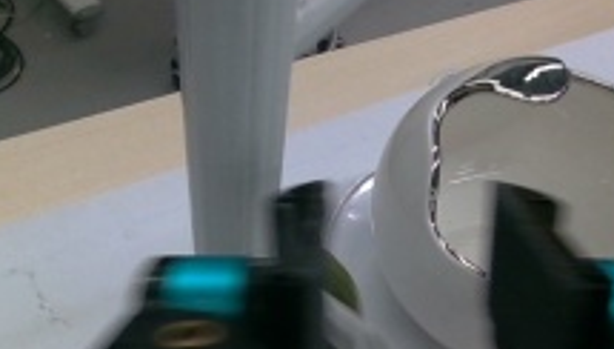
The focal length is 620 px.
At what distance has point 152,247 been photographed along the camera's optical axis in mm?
312

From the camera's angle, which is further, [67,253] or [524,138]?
[67,253]

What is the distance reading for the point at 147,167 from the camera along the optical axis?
0.359m

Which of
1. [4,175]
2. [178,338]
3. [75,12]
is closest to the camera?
[178,338]

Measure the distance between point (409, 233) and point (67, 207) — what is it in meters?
0.188

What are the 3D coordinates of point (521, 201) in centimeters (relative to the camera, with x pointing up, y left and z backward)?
(-0.5, -3.9, -11.0)

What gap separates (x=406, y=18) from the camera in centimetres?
170.2

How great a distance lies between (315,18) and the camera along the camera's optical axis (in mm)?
111

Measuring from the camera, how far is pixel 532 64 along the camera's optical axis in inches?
9.59

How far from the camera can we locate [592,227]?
0.275 m

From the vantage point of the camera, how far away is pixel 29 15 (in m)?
1.502

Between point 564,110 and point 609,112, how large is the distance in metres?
0.020

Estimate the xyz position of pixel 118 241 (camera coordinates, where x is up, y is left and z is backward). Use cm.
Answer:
(-3.4, 9.3, -31.3)

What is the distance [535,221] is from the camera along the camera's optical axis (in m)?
0.097

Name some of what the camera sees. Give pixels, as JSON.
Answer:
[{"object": "stem", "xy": [361, 330]}]

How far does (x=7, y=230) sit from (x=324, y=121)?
0.187 meters

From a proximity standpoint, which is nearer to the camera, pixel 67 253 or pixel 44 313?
pixel 44 313

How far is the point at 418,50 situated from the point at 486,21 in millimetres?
82
